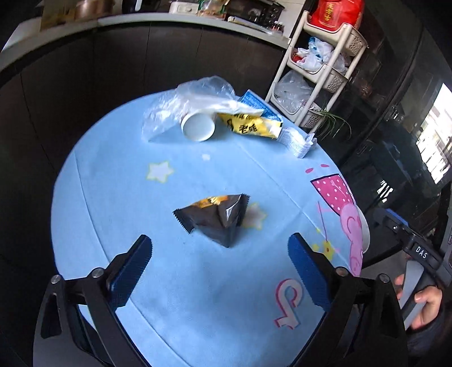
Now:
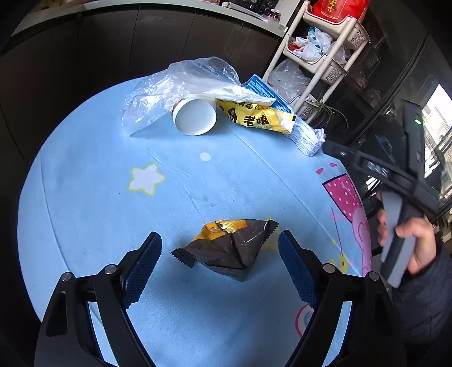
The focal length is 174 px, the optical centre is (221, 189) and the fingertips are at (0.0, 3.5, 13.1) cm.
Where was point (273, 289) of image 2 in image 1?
[256, 259]
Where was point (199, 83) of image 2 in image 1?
[201, 100]
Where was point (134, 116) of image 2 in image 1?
[151, 126]
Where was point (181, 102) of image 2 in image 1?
[187, 116]
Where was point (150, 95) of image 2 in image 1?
[163, 110]
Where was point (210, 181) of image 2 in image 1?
[209, 174]
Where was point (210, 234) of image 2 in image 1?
[202, 204]
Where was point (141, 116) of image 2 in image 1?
[157, 125]
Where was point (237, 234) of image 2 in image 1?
[220, 206]
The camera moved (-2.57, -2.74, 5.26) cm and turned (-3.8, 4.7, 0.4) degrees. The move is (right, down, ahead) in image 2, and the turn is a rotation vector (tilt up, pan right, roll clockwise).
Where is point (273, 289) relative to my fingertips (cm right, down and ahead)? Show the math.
In image 1: (256, 259)
Lens distortion: too large to triangulate
Estimated depth ~ 14.1 cm
Right of the camera ~ 5.0 cm
Down from the camera ~ 9.5 cm
From the fingertips = (right, down, depth) - fingertips = (5.0, 9.5, 14.1) - (0.0, 3.5, 13.1) = (5.0, 6.0, 1.0) cm
Between the fingers? no
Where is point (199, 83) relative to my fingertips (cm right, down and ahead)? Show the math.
In image 1: (201, 100)
Lens distortion: noticeable, but triangulation still works here
Corrected for the turn = (201, 100) rotated by (3.8, -4.7, -0.4) degrees = (185, 84)
Parallax in x = 185 - 199 = -14 px
Pixels from centre = 185 - 221 = -36 px
Depth = (focal length * move right - pixels from centre * move ahead) / parallax = (174 * (-2.57) - (-36) * 5.26) / (-14) = (-447.18 - (-189.36)) / (-14) = -257.82 / (-14) = 18.4 cm
Right of the camera ~ -2.7 cm
Down from the camera ~ -13.1 cm
From the fingertips = (right, down, depth) - fingertips = (-2.7, -13.1, 18.4) - (0.0, 3.5, 13.1) = (-2.7, -16.6, 5.3) cm
Between the fingers? no
